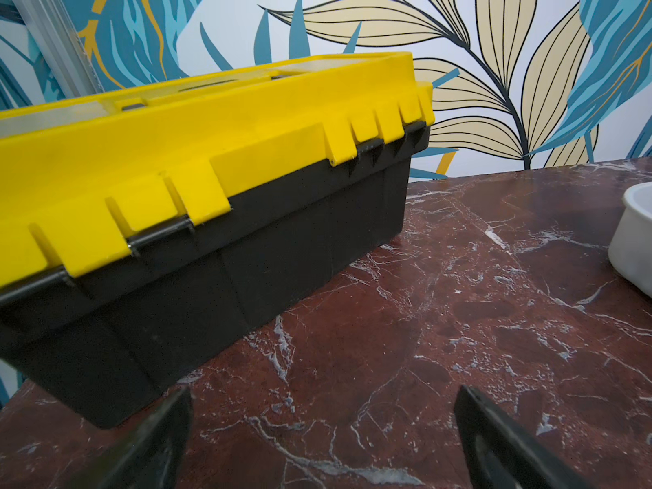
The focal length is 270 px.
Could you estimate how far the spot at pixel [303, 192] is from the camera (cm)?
20.0 centimeters

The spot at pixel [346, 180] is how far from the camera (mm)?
222 millimeters

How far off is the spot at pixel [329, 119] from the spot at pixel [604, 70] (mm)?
490 millimeters

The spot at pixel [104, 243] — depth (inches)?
5.0 inches

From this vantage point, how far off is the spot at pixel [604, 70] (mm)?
408 millimeters

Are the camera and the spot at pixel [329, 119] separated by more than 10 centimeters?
yes

